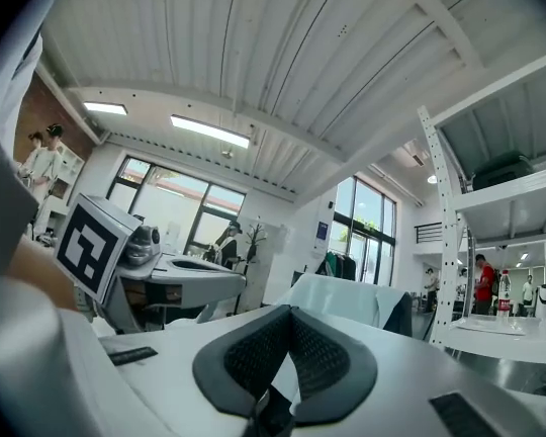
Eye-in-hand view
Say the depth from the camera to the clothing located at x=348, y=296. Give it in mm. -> 261 mm
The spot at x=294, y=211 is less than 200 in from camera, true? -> yes
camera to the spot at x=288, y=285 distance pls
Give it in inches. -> 115.1 in
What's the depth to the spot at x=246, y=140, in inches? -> 75.3 in
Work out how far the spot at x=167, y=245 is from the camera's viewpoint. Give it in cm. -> 265.2 cm
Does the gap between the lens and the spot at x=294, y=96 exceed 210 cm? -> no
